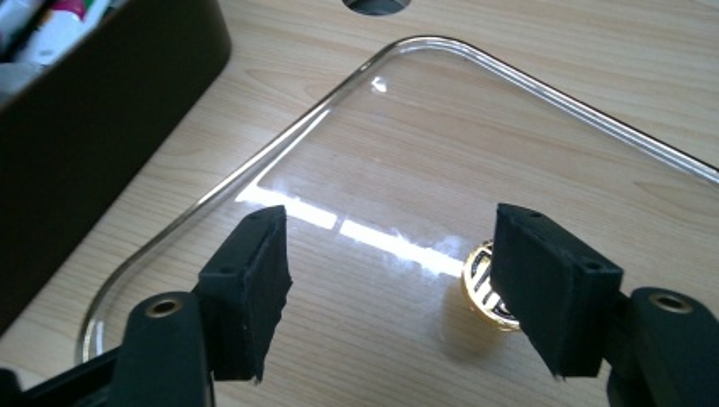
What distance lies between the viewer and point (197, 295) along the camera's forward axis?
6.8cm

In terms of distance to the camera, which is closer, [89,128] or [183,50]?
[89,128]

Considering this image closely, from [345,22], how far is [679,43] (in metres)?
0.214

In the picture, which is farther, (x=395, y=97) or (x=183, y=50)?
(x=395, y=97)

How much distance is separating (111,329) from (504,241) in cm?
15.3

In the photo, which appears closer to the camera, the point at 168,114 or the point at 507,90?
the point at 168,114

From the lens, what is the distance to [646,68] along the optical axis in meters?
0.223

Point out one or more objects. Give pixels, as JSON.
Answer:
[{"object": "clear glass tray", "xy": [256, 180]}]

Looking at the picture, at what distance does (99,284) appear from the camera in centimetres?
15.6

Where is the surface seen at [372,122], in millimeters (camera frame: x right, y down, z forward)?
(7, -44, 201)

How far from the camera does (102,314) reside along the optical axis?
150 millimetres

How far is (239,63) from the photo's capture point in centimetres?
22.4

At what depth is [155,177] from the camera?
0.183 metres

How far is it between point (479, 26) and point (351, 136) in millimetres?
124

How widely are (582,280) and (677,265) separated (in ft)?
0.457

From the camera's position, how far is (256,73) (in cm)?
21.9

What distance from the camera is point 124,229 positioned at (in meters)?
0.169

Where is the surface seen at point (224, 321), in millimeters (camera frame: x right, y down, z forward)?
(-25, 22, 68)
